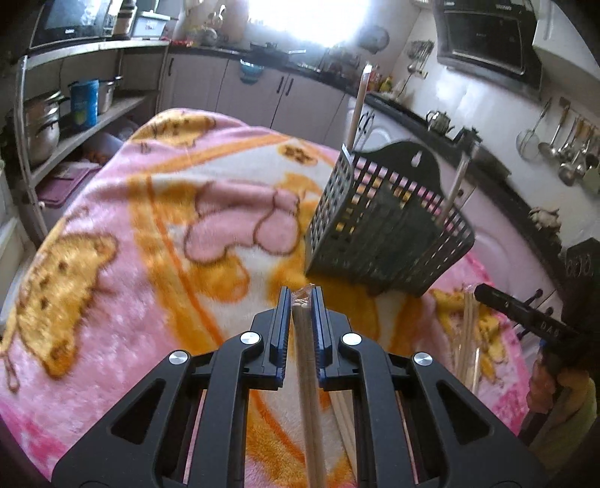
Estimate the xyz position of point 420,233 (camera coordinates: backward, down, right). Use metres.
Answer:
(-0.209, -0.006, 0.121)

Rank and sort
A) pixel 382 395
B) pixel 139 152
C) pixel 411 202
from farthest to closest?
pixel 139 152
pixel 411 202
pixel 382 395

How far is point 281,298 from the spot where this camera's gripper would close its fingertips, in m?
0.03

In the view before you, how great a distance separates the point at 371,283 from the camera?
0.858ft

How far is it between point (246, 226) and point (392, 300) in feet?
0.64

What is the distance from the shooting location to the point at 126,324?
136 millimetres

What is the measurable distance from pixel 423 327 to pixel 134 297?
314 mm

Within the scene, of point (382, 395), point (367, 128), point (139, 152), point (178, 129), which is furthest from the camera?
point (367, 128)

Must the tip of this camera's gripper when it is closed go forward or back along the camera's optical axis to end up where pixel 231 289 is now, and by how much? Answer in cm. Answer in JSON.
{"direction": "forward", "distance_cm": 6.9}

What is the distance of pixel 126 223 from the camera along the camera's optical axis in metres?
0.20

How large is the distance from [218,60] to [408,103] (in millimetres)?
1460

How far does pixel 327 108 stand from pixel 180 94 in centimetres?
102.2

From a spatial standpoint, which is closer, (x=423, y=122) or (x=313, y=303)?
(x=313, y=303)

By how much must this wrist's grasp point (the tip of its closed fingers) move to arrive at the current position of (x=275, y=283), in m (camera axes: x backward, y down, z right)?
(-0.090, 0.008, -0.023)

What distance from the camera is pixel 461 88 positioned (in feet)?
3.27

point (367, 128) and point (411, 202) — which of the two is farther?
point (367, 128)

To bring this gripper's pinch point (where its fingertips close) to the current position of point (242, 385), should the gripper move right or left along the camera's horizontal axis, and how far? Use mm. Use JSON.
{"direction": "left", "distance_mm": 17}

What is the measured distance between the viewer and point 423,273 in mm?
255

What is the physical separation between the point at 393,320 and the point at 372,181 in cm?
16.0

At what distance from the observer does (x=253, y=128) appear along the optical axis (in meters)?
0.49

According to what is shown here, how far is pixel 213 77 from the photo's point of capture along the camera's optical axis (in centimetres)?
113.3

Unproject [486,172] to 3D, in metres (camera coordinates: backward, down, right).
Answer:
(-0.746, -0.296, 0.829)

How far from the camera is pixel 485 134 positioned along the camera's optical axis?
879 millimetres

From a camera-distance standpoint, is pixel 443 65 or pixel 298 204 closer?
pixel 298 204

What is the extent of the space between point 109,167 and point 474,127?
5.212ft

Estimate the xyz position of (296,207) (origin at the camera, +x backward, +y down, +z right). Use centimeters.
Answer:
(-32.4, -4.5, -0.5)

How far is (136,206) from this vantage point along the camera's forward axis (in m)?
0.22
